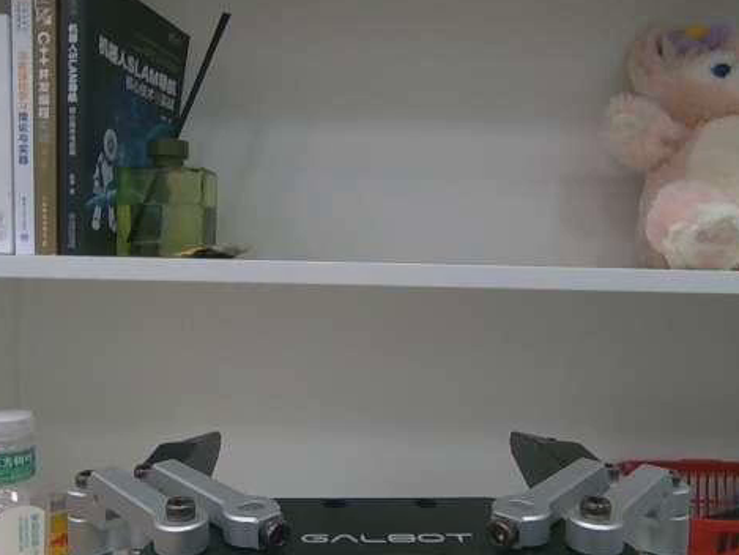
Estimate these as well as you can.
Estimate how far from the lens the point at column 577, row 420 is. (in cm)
76.0 centimetres.
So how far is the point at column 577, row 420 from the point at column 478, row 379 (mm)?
132 millimetres.
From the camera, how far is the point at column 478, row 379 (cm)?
75.3 centimetres.
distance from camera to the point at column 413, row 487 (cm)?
75.1 centimetres.
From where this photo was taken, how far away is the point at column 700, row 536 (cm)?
58.3 centimetres.
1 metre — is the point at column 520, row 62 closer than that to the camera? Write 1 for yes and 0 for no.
1
